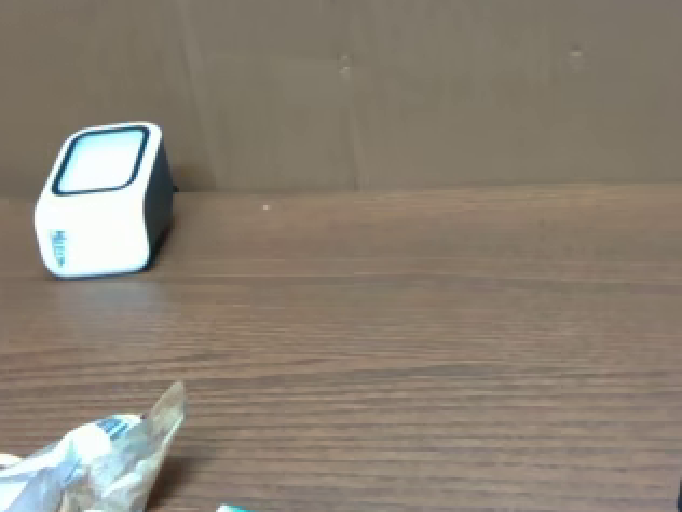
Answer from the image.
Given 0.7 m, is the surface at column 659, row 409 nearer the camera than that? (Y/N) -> Y.
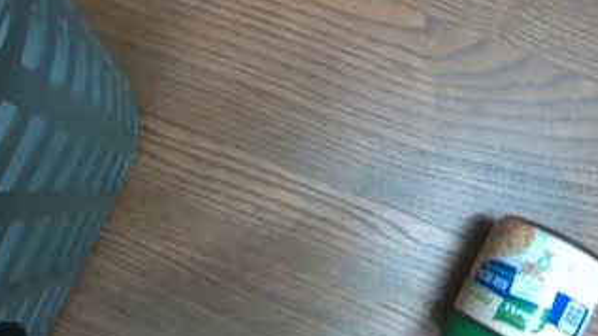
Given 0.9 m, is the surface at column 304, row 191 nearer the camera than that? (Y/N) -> Y.
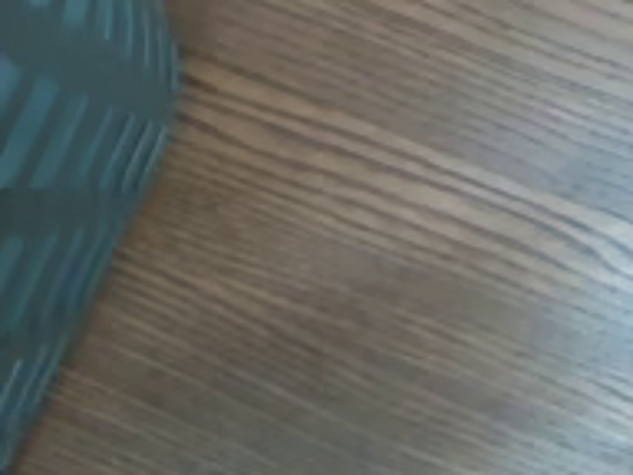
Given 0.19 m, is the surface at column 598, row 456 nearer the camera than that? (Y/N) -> N.
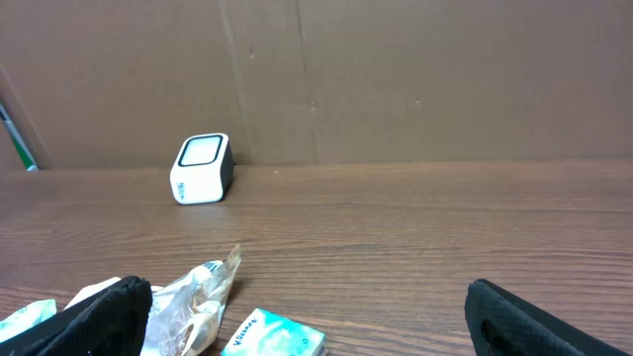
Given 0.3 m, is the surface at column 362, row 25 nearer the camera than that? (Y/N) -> N.
